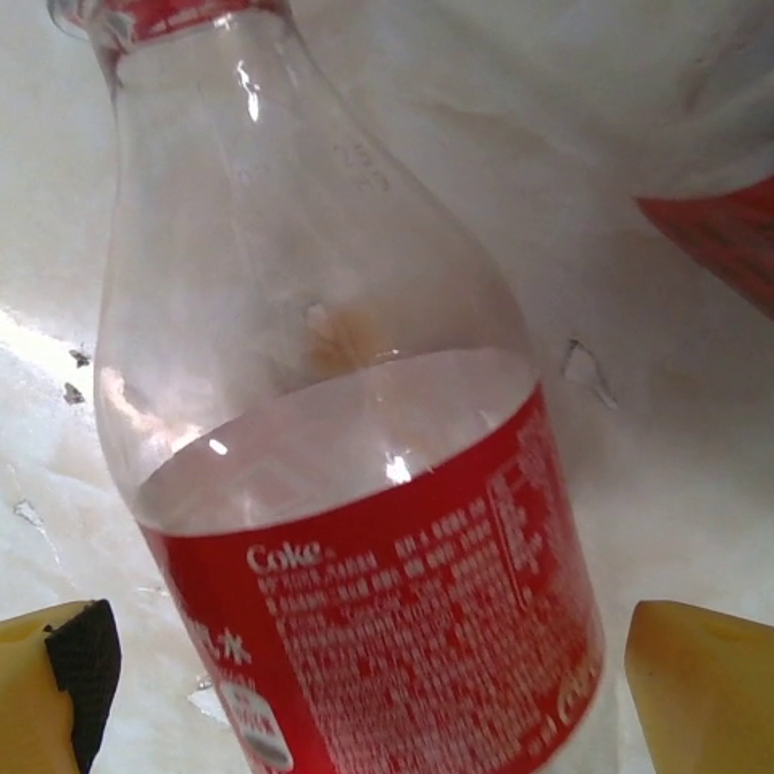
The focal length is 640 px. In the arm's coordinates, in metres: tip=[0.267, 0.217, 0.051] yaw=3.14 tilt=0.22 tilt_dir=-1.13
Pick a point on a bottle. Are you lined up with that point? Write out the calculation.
Bottle: pixel (458, 653)
Going straight down, the gripper lands at: (372, 633)
Gap right in the image ≈ 0.011 m
Gap up in the image ≈ 0.007 m, ignoring height (the point only appears below the landing spot because of the viewpoint)
Image right, in the arm's axes = (cos(yaw), sin(yaw)) = (cos(3.14), sin(3.14)) = (-1.000, 0.002)
Image up, in the arm's axes = (-sin(yaw), cos(yaw)) = (-0.002, -1.000)
Move = gap right · image right + gap up · image up = 0.011 · (-1.000, 0.002) + 0.007 · (-0.002, -1.000) = (-0.011, -0.007) m
Target = tip + move = (0.267, 0.217) + (-0.011, -0.007) = (0.256, 0.210) m
Length of the move = √((-0.011)² + (-0.007)²) = 0.013 m
Lined up (within 0.02 m)? 0.013 < 0.02, so yes
